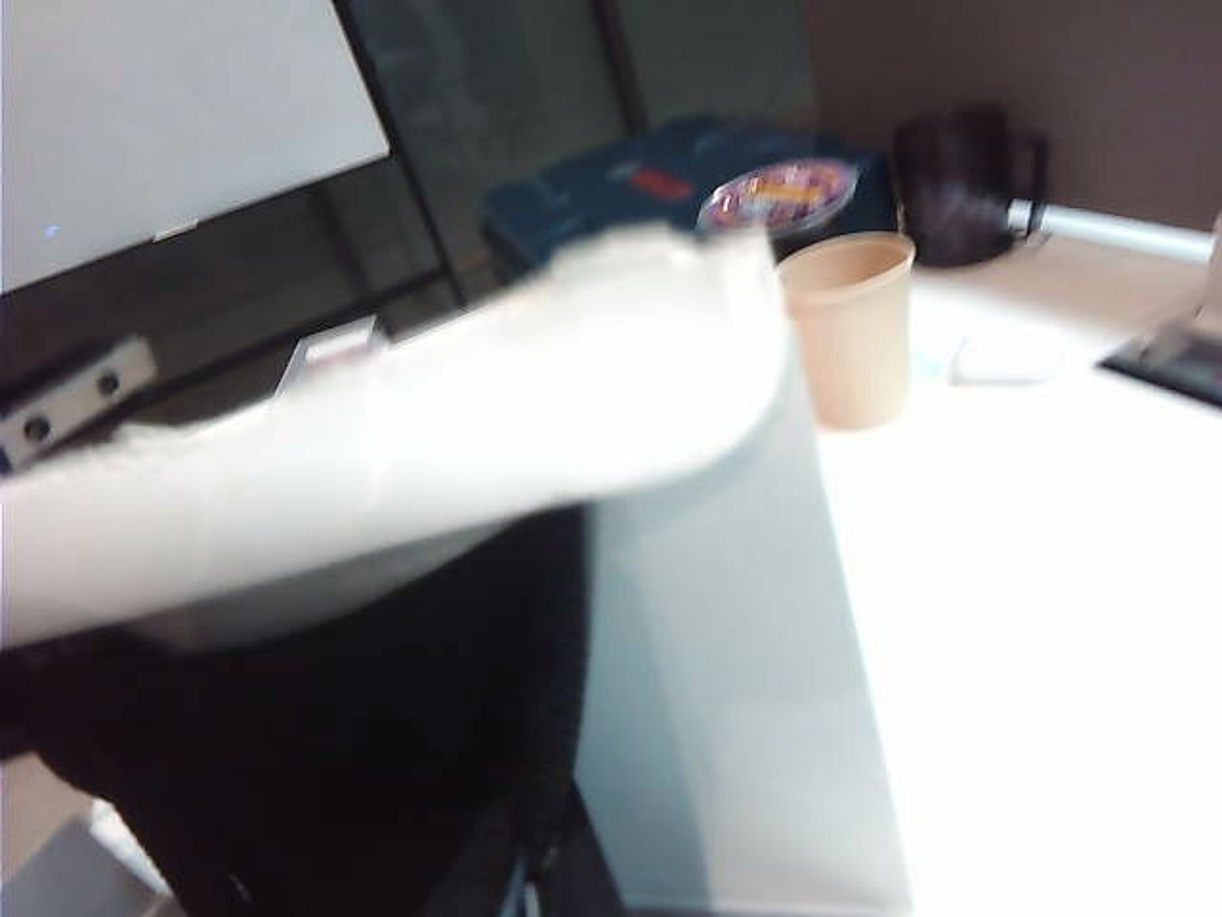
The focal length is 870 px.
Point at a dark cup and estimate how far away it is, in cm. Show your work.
Pixel: (957, 157)
Edges: (963, 109), (988, 256)
Apparent size = √((988 - 963)² + (256 - 109)²) = 149 px
True size ≈ 10.5 cm
Distance from the camera = focal length · true size / apparent size = 870 · 10.5 / 149 = 61.3 cm
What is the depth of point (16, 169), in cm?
200.3
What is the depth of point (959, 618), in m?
0.363
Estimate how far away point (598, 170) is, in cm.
83.2
